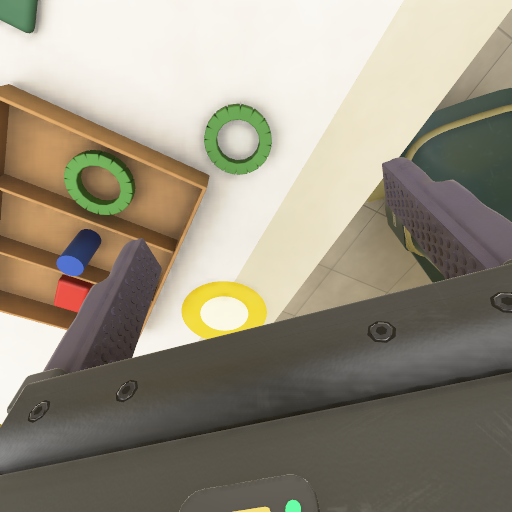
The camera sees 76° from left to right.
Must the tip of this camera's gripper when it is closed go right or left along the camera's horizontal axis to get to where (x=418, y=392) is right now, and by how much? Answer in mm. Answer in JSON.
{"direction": "right", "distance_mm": 22}

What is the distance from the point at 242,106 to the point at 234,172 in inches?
2.05

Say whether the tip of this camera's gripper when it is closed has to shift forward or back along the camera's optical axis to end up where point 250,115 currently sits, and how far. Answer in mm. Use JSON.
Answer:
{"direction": "forward", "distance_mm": 100}

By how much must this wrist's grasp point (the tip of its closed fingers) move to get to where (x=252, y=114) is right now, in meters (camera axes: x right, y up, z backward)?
(-0.005, 0.092, -0.100)

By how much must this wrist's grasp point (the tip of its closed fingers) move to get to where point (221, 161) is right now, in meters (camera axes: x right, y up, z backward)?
(-0.031, 0.062, -0.120)

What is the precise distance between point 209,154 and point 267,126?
0.169ft

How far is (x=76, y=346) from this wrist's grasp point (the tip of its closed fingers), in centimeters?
8.9

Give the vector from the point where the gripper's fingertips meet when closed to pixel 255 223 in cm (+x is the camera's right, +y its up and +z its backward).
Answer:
(-0.3, 1.5, -16.6)

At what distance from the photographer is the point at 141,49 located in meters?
0.23

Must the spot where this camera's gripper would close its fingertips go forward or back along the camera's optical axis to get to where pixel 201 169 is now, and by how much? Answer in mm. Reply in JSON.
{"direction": "forward", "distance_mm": 134}

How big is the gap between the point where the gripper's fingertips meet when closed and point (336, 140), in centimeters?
16.0

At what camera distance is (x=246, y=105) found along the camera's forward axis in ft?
0.84

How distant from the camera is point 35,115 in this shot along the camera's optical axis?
0.757 feet

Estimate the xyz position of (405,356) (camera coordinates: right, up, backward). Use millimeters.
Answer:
(24, -16, -53)

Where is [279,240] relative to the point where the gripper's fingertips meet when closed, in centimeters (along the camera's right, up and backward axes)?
(2.1, -0.1, -17.9)

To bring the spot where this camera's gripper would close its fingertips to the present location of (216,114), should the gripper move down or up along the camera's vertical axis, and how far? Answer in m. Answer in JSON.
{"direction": "up", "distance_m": 0.092}

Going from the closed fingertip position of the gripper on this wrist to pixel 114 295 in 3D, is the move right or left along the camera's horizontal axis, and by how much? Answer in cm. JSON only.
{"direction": "left", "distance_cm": 5.5}

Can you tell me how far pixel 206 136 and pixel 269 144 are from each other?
5.1 centimetres

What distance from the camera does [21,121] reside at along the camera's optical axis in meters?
0.26

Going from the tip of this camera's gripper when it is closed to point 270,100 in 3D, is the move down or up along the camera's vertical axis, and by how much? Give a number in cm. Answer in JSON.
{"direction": "up", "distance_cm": 10.4}
